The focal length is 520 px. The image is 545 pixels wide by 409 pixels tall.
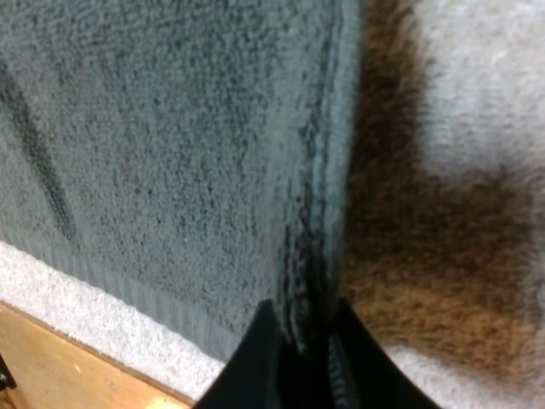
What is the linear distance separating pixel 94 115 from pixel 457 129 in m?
0.11

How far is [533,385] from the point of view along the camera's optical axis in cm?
10.8

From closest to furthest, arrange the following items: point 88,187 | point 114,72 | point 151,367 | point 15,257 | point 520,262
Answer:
point 520,262 → point 114,72 → point 88,187 → point 151,367 → point 15,257

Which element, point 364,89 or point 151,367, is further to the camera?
point 151,367

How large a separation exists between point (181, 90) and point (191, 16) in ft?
0.06

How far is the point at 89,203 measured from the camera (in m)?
0.18

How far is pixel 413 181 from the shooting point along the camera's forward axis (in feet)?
0.34

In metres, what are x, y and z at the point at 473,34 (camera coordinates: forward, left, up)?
(0.084, -0.031, 0.029)

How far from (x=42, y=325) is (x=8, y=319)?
0.05m

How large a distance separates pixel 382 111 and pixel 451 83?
0.01 meters

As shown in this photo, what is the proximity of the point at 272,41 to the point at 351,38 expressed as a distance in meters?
0.02

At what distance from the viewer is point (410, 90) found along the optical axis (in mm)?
95

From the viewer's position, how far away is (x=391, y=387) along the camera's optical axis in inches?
2.93

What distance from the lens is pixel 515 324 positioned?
0.10 m

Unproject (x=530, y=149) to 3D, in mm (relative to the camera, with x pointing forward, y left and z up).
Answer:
(87, -42, 11)

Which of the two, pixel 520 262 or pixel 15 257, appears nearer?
pixel 520 262

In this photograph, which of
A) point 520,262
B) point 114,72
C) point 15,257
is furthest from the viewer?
point 15,257

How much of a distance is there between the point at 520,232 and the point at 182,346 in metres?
0.14

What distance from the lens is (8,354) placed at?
35.7cm

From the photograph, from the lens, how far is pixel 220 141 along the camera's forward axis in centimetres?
13.0

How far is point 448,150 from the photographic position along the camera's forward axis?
0.10 m

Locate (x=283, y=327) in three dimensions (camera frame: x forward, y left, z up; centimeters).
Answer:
(9.4, -0.1, -2.1)

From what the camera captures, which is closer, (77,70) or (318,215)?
(318,215)
